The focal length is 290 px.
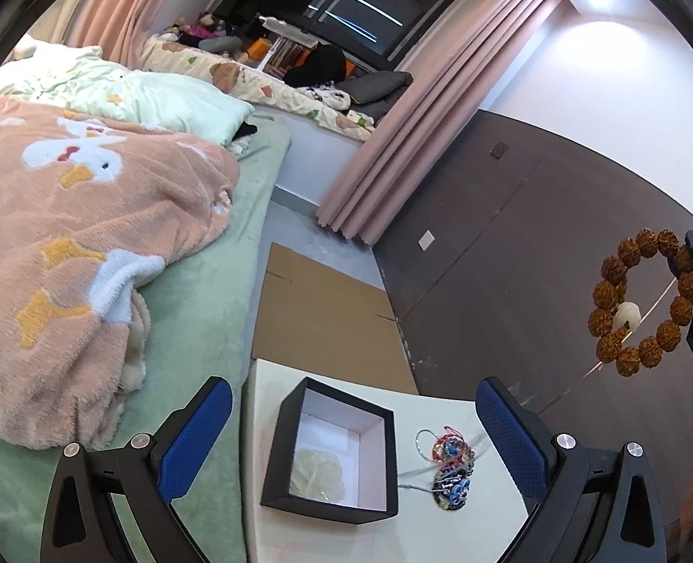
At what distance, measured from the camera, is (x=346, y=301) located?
4.399ft

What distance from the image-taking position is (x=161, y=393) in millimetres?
212

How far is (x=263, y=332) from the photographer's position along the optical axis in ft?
3.067

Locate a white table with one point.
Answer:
(444, 546)

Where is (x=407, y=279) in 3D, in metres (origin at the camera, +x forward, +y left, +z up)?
(1.495, -0.321, 0.012)

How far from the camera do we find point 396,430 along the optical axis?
341 millimetres

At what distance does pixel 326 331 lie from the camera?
111.3 centimetres

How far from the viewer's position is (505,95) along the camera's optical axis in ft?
4.254

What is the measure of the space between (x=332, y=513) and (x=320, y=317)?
0.978 m

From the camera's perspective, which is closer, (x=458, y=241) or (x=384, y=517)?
(x=384, y=517)

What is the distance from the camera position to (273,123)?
130.8 cm

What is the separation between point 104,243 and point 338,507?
11.96 inches

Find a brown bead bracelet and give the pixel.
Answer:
[641, 300]

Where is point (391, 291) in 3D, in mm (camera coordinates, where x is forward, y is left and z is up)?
(1585, -247, -55)

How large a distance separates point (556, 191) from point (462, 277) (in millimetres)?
549

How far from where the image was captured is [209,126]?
1.844 feet

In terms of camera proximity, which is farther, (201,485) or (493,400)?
(201,485)

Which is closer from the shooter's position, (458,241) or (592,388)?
(592,388)

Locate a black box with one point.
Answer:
[275, 455]

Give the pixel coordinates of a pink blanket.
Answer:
(82, 229)

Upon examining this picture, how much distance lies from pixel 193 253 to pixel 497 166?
52.63 inches
